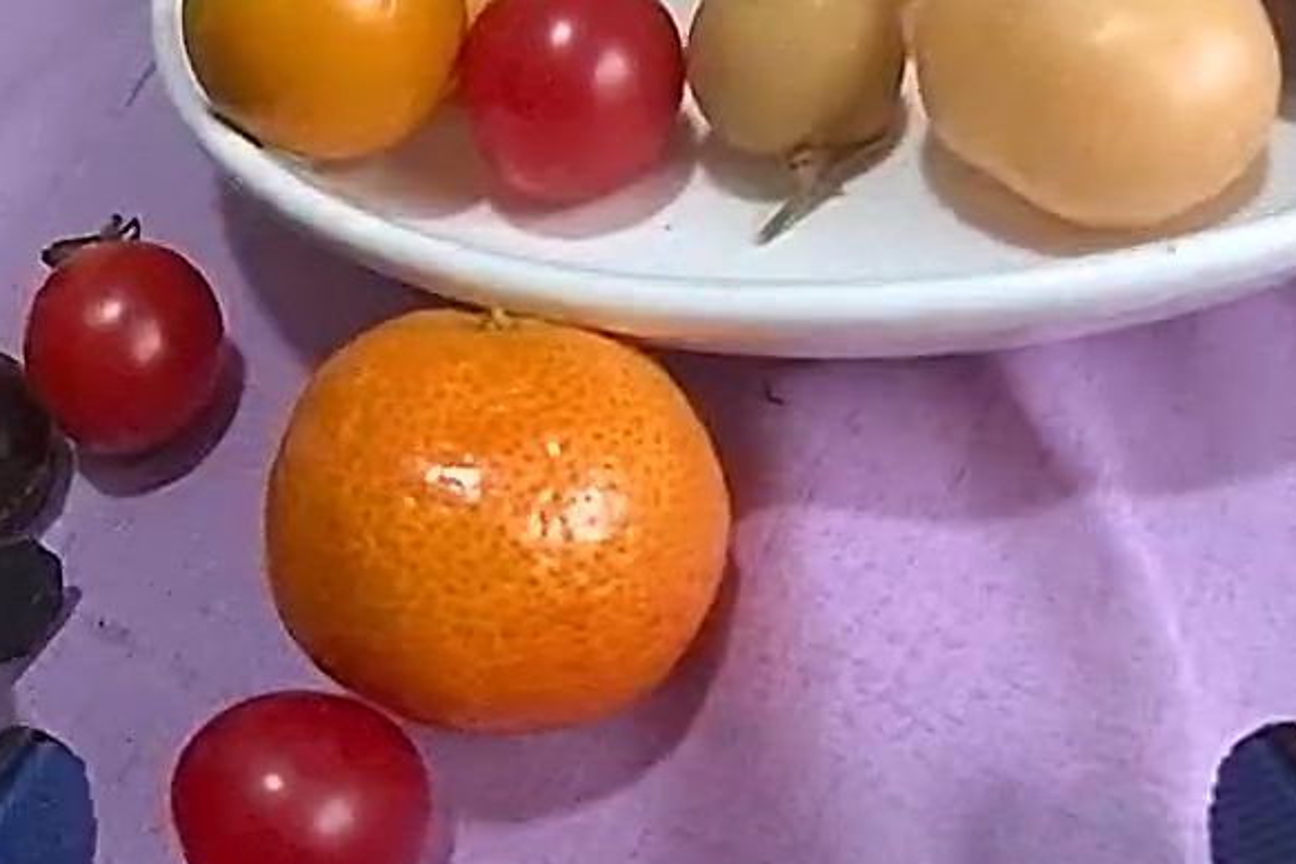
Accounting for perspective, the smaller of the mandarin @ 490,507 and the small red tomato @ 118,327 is the small red tomato.
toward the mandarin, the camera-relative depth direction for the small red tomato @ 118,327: closer
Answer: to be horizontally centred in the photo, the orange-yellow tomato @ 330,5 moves right.
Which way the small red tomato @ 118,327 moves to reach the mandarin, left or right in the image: right.
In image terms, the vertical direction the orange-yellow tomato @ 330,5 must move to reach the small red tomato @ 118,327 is down.
